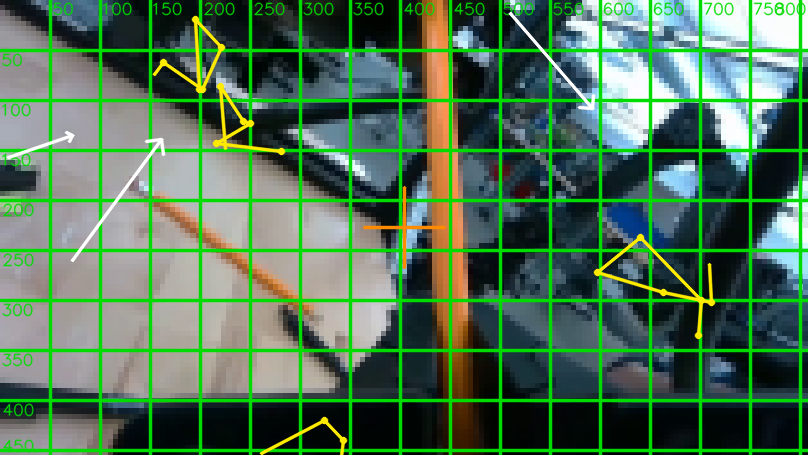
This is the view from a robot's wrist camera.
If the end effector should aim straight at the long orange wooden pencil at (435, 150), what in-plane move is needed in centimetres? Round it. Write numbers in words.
Left: zero centimetres; up: four centimetres.
